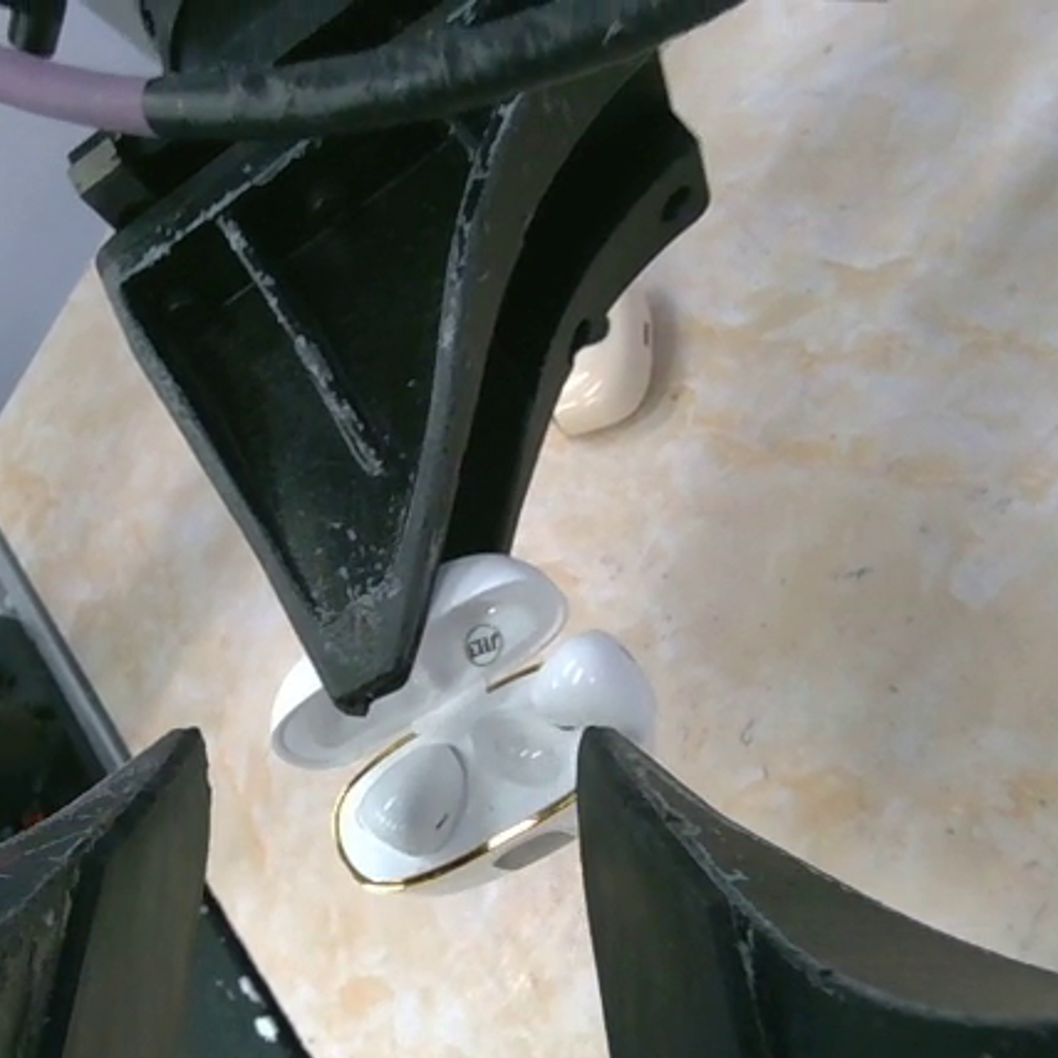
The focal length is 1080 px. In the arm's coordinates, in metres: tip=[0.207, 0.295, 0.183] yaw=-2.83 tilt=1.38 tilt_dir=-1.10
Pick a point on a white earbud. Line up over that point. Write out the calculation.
White earbud: pixel (410, 811)
Where the gripper would land: (495, 788)
Error right in the image ≈ -0.013 m
Error up in the image ≈ -0.003 m
Image right, in the arm's axes = (cos(yaw), sin(yaw)) = (cos(-2.83), sin(-2.83)) = (-0.952, -0.307)
Image up, in the arm's axes = (-sin(yaw), cos(yaw)) = (0.307, -0.952)
Move = error right × image right + error up × image up = -0.013 × (-0.952, -0.307) + (-0.003) × (0.307, -0.952) = (0.011, 0.007) m
Goal = tip + move = (0.207, 0.295) + (0.011, 0.007) = (0.218, 0.302) m
Length of the move = √(0.011² + 0.007²) = 0.013 m
Lined up before moving (within 0.02 m)? 0.013 < 0.02, so yes
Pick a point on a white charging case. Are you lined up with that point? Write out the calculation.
White charging case: pixel (489, 712)
Where the gripper would land: (495, 788)
Error right in the image ≈ 0.001 m
Error up in the image ≈ 0.011 m
Image right, in the arm's axes = (cos(yaw), sin(yaw)) = (cos(-2.83), sin(-2.83)) = (-0.952, -0.307)
Image up, in the arm's axes = (-sin(yaw), cos(yaw)) = (0.307, -0.952)
Move = error right × image right + error up × image up = 0.001 × (-0.952, -0.307) + 0.011 × (0.307, -0.952) = (0.002, -0.011) m
Goal = tip + move = (0.207, 0.295) + (0.002, -0.011) = (0.209, 0.284) m
Length of the move = √(0.002² + (-0.011)²) = 0.011 m
Lined up (within 0.02 m)? 0.011 < 0.02, so yes
